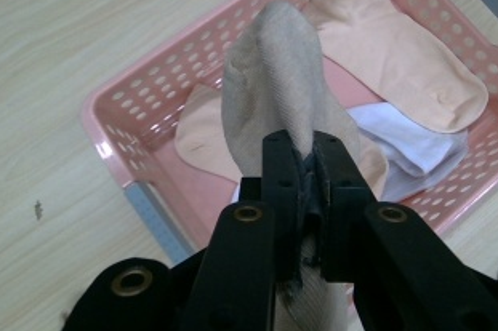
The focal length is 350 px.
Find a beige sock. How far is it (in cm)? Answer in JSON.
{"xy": [393, 55], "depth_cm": 32.2}
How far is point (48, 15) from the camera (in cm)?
32.4
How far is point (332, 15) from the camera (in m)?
0.32
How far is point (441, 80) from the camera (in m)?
0.32
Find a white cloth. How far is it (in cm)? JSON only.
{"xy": [423, 152], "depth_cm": 27.4}
